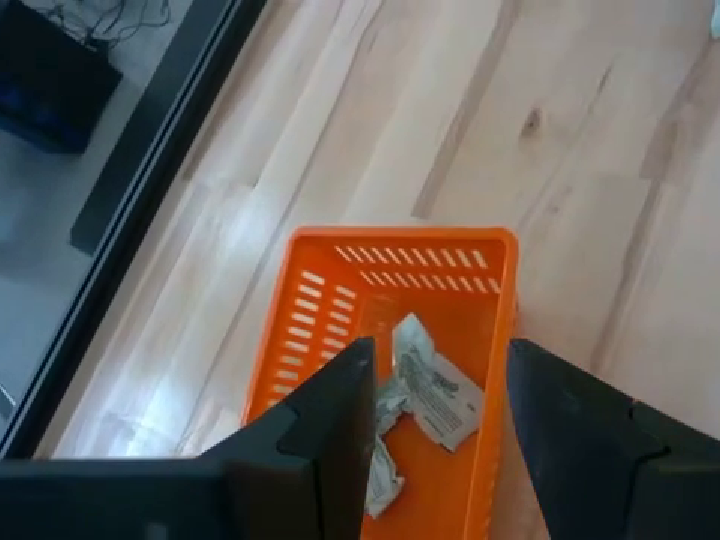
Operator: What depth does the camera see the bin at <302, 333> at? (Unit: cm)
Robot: 24.1 centimeters.
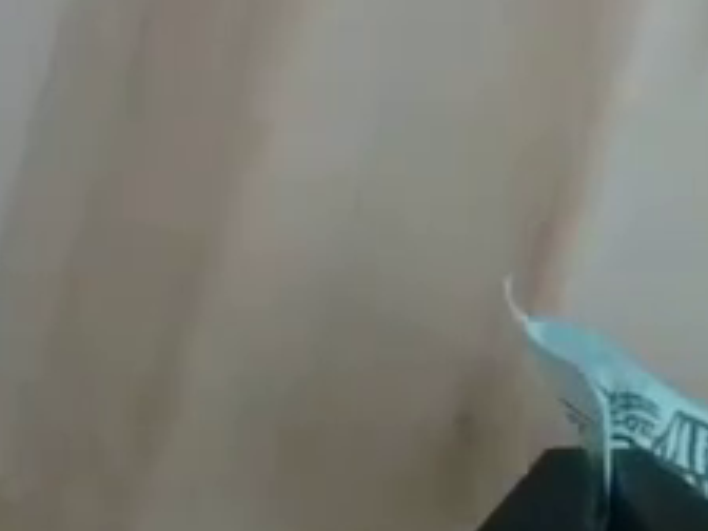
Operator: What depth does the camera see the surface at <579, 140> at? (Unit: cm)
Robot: 14.0 centimeters.
